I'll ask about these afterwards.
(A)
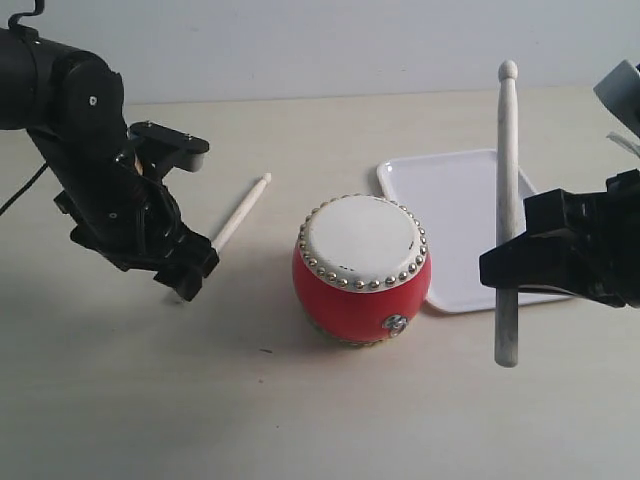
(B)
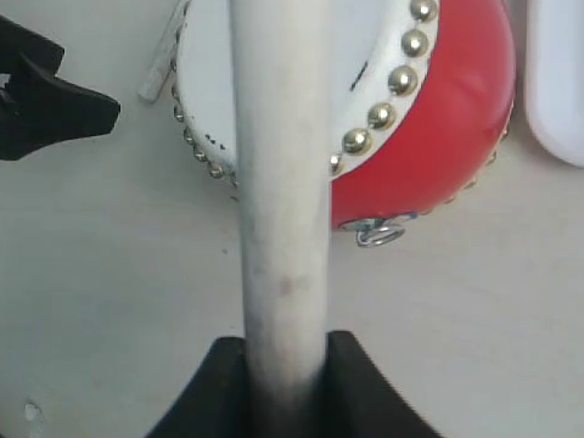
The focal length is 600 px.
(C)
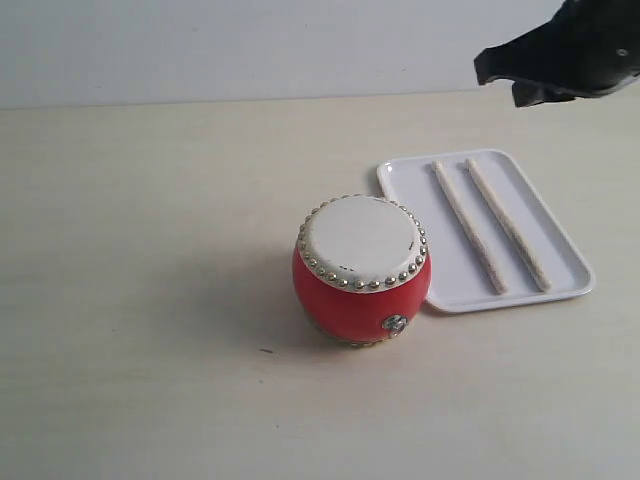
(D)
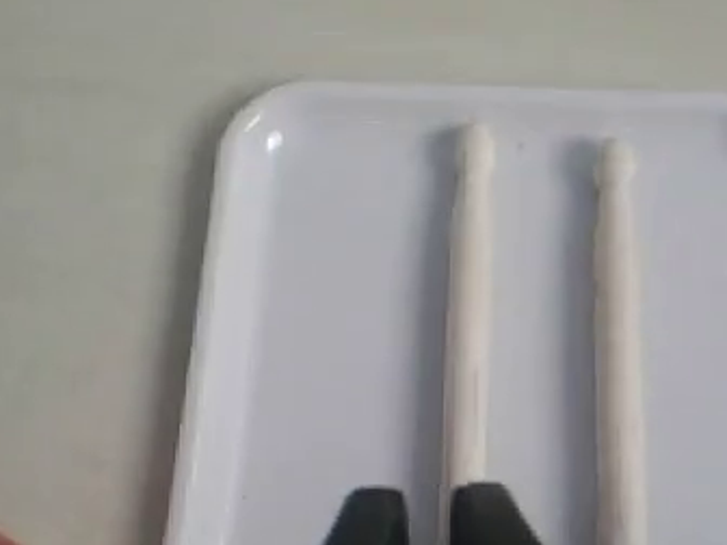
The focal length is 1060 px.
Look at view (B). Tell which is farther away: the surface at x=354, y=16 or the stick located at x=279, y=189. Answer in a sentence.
Looking at the surface at x=354, y=16 and the stick located at x=279, y=189, the one further back is the surface at x=354, y=16.
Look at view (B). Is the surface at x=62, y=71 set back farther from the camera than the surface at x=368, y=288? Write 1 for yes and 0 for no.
1
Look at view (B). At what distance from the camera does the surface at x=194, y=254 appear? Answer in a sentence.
The camera sees the surface at x=194, y=254 at a depth of 383 mm.
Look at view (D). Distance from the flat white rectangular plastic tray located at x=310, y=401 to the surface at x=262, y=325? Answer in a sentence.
The straight-line distance between the surface at x=262, y=325 and the flat white rectangular plastic tray located at x=310, y=401 is 30 mm.
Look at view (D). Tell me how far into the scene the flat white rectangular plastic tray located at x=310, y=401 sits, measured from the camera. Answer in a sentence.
The flat white rectangular plastic tray located at x=310, y=401 lies at roughly 341 mm from the camera.
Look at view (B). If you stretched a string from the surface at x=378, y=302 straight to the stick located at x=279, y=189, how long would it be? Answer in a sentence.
The surface at x=378, y=302 and the stick located at x=279, y=189 are 229 mm apart.
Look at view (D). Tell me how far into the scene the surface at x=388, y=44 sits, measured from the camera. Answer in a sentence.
The surface at x=388, y=44 lies at roughly 376 mm from the camera.
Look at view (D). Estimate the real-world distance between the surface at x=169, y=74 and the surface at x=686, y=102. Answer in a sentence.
The 3D distance between the surface at x=169, y=74 and the surface at x=686, y=102 comes to 179 mm.
